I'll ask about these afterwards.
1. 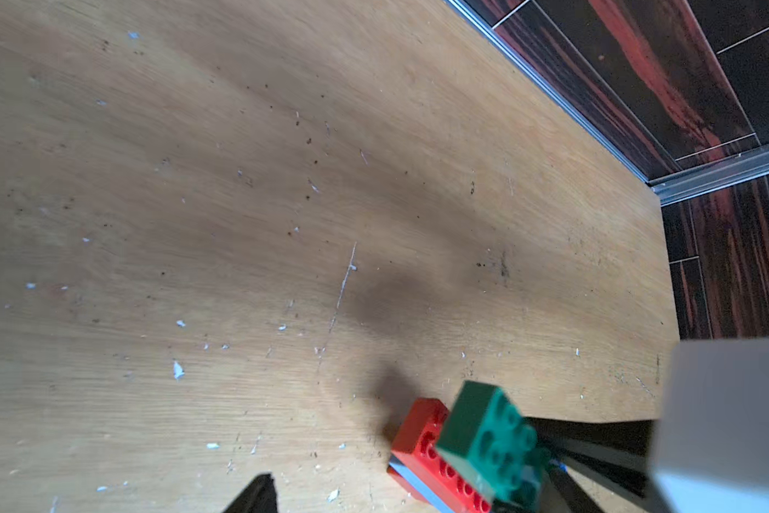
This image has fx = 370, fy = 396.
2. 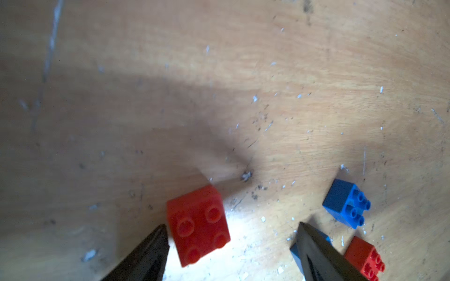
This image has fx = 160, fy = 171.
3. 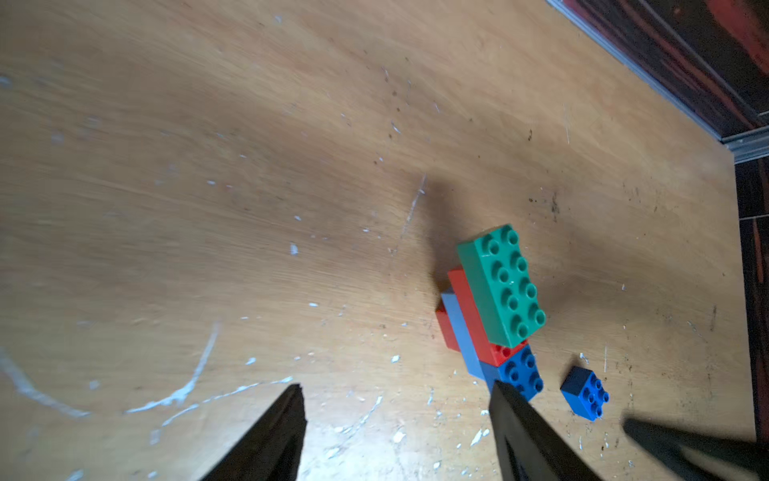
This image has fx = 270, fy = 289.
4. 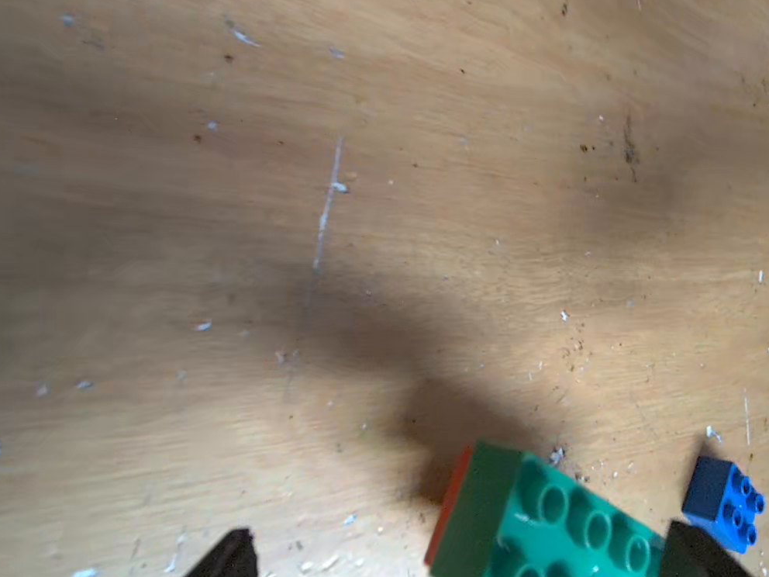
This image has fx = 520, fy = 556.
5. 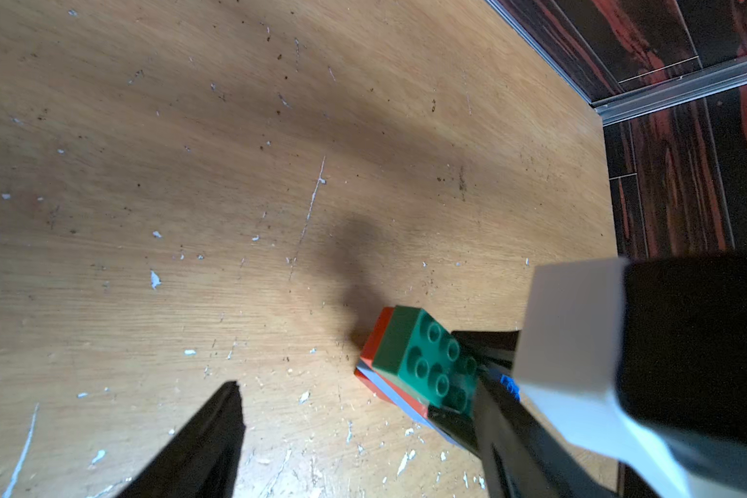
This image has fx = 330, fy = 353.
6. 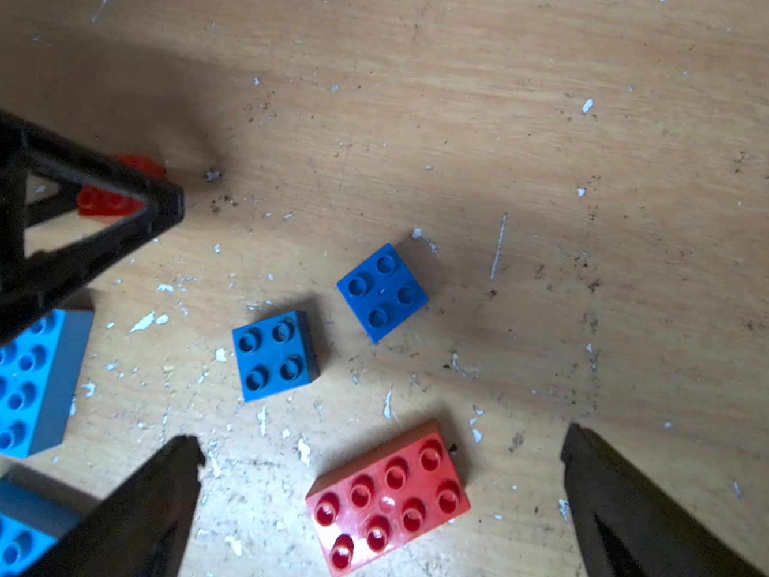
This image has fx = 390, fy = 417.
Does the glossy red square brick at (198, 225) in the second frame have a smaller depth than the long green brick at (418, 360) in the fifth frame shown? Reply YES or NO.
YES
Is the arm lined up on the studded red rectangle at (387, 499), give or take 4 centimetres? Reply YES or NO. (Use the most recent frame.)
NO
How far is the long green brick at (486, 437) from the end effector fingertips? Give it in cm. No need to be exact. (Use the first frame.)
7 centimetres
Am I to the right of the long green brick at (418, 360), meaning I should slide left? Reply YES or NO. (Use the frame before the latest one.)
NO
